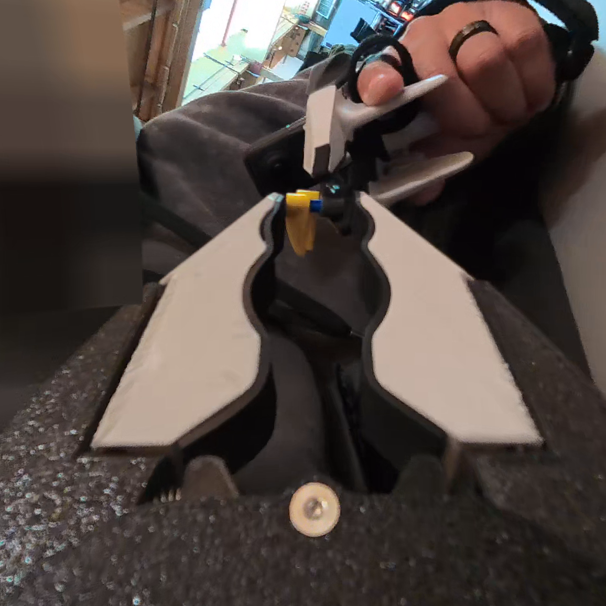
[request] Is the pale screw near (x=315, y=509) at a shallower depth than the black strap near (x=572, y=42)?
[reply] yes
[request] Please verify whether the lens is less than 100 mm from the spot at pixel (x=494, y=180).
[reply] no
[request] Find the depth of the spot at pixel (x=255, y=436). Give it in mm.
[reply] about 79 mm
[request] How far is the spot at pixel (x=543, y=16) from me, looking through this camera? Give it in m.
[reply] about 0.292 m
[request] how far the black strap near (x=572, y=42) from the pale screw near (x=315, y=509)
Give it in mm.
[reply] about 228 mm
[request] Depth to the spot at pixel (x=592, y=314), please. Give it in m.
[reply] about 0.172 m
